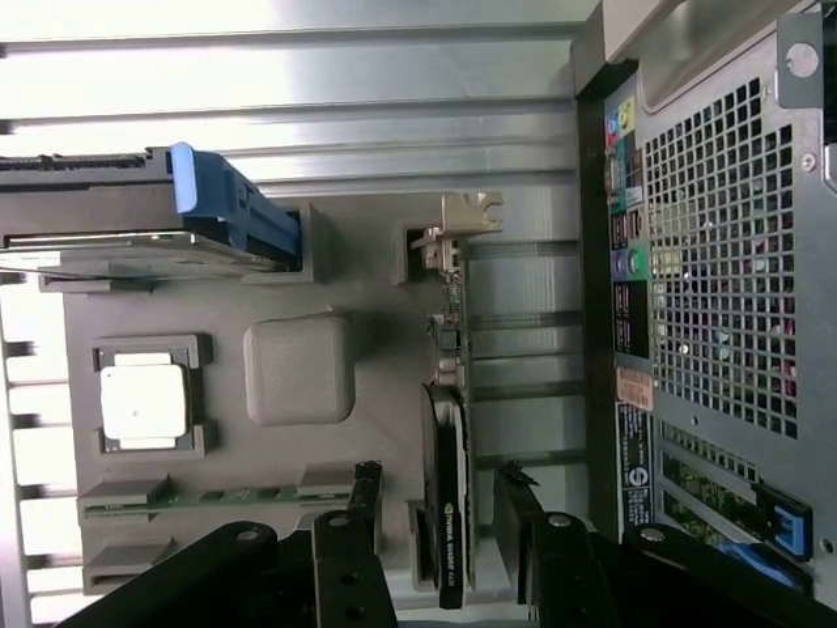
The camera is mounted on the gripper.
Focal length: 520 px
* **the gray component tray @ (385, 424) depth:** 28.4 cm
